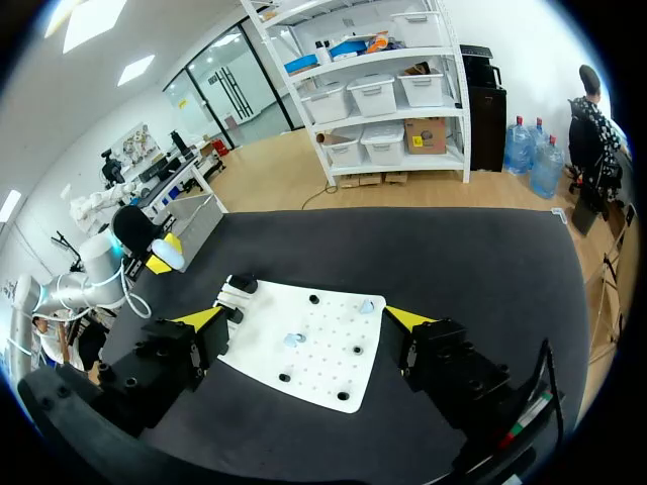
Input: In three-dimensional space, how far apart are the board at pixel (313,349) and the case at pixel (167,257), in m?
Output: ~0.229m
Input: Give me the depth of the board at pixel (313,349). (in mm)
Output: About 251mm.
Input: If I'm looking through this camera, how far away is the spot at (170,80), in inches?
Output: Roughly 113.5in.
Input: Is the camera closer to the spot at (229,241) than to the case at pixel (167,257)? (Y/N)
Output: N
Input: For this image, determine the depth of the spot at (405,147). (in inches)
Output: Close to 60.2in.
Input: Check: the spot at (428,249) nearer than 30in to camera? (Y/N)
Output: Y
